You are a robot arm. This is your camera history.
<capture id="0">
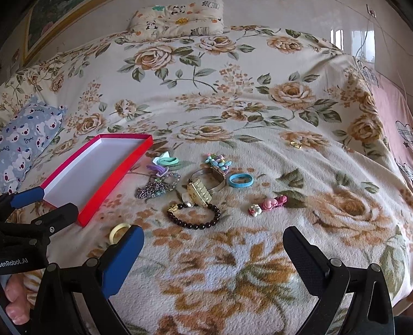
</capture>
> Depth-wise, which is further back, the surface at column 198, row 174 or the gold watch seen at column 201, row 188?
surface at column 198, row 174
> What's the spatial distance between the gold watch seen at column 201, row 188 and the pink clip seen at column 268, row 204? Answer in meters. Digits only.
0.096
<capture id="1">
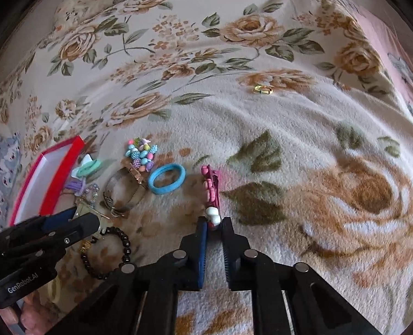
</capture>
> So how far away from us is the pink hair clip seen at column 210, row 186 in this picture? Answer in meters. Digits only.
0.136
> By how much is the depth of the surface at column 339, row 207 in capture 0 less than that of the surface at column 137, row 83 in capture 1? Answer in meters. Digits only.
0.190
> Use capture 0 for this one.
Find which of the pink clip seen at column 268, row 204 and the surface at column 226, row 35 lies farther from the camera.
surface at column 226, row 35
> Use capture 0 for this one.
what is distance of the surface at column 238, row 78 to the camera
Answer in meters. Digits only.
0.583
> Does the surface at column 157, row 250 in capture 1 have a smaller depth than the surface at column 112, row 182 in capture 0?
yep
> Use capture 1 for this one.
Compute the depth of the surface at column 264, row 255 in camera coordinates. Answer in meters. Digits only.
0.075
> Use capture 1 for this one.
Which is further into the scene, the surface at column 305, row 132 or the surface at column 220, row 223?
surface at column 305, row 132
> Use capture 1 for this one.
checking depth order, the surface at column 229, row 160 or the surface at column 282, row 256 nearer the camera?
surface at column 282, row 256
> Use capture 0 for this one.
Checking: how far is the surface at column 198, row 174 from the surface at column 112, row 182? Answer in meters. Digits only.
0.167
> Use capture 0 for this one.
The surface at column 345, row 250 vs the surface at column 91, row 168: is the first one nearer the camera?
yep
